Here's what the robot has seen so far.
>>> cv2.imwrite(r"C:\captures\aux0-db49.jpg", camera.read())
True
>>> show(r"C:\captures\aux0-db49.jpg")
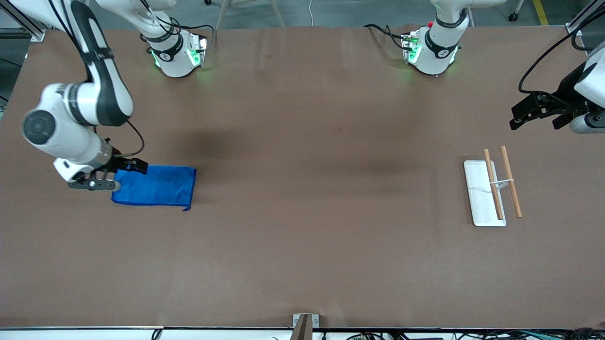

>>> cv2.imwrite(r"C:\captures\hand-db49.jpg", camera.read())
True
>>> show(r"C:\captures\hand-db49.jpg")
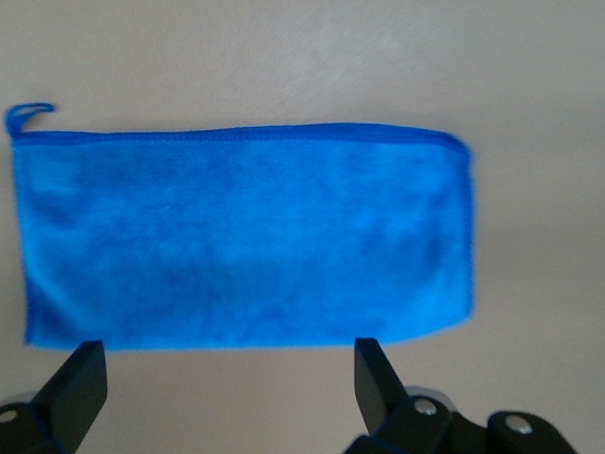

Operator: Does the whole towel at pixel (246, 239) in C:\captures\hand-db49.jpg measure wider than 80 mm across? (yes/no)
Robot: yes
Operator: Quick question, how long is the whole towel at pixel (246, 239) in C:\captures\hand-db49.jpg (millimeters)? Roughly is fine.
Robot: Roughly 290 mm at its longest.
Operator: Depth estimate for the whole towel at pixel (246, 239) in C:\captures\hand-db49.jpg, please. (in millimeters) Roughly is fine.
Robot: Somewhere near 263 mm.
